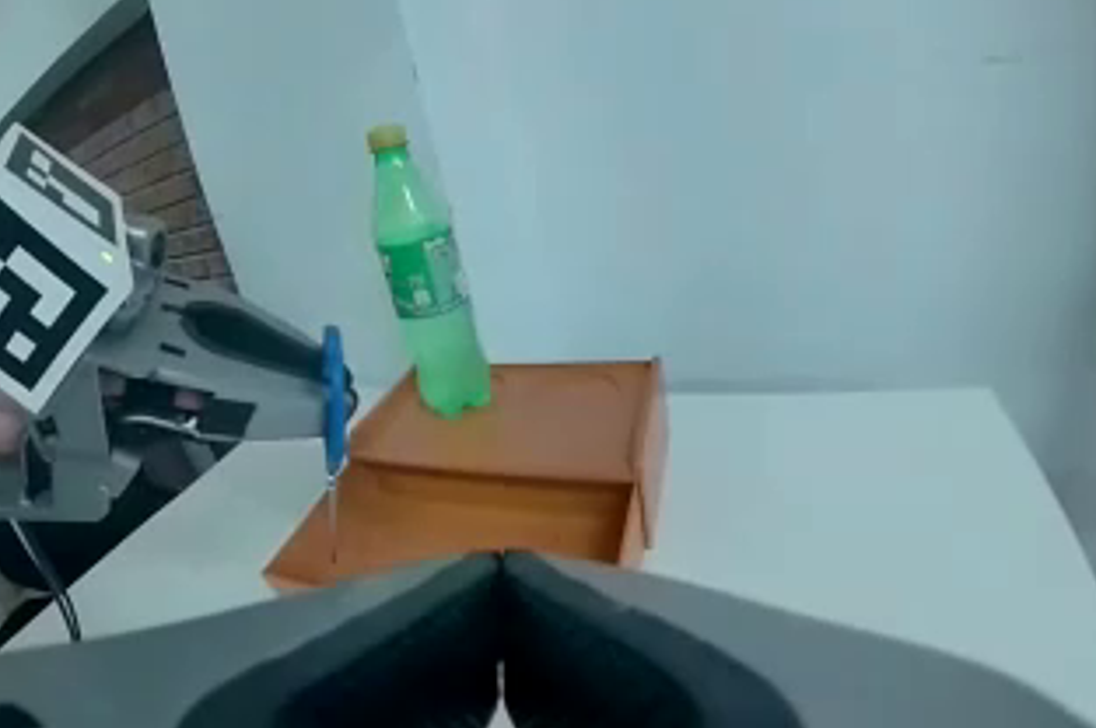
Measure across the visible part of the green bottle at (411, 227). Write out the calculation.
True span ≈ 23.2 cm
Endpoints: (386, 128), (458, 410)
Span in pixels = √((458 - 386)² + (410 - 128)²) = 291 px
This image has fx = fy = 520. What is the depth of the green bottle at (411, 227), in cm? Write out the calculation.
Depth = focal length × true span / span in pixels = 520 × 23.2 / 291 = 41.5 cm
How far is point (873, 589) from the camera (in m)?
0.262
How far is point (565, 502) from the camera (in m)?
0.374
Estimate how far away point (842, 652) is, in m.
0.062
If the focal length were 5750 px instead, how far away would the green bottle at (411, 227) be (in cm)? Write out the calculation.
Depth = focal length × true span / span in pixels = 5750 × 23.2 / 291 = 458.4 cm
